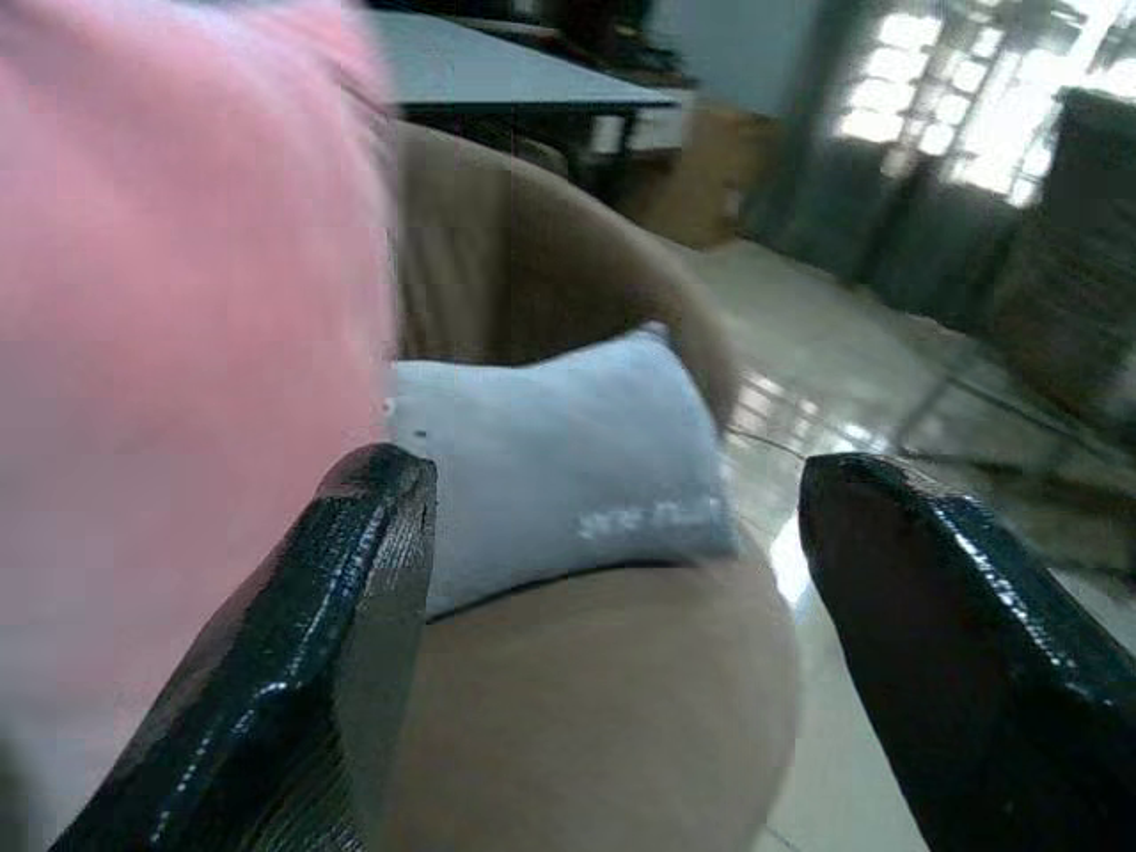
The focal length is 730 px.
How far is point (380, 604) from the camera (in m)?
0.072
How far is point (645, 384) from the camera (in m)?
0.678
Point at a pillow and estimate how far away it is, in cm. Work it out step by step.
Location: (577, 460)
Edges: (540, 364), (581, 571)
Apparent span = sqrt((581 - 540)^2 + (571 - 364)^2) = 211 px
Actual span: about 18.8 cm
Distance from the camera = focal length * actual span / apparent span = 730 * 18.8 / 211 = 65.0 cm
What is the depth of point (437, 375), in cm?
62.2
